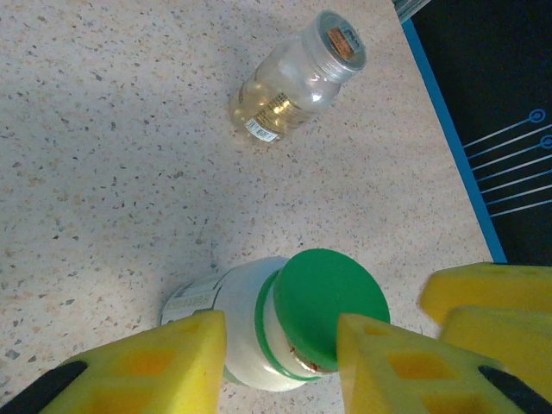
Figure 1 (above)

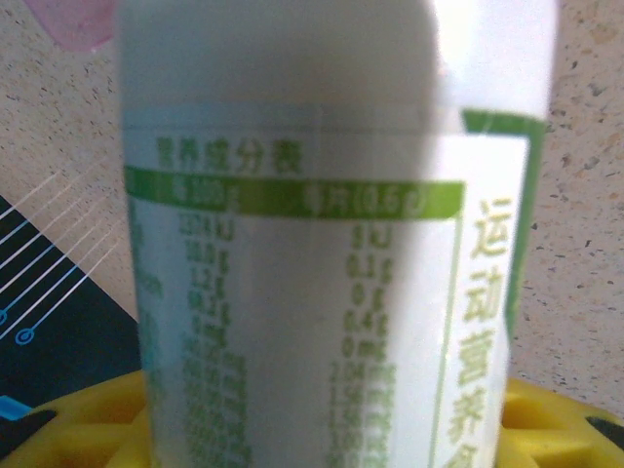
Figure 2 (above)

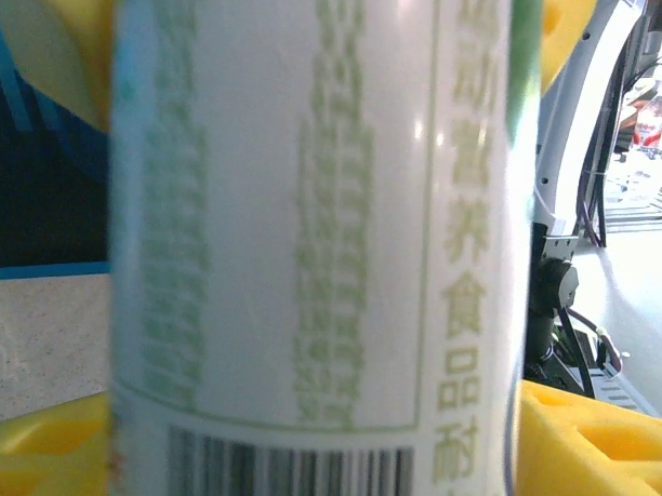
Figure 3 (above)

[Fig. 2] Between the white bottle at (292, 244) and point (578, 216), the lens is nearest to the white bottle at (292, 244).
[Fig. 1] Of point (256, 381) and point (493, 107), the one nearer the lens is point (256, 381).
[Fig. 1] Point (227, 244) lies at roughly 8.6 in from the camera.
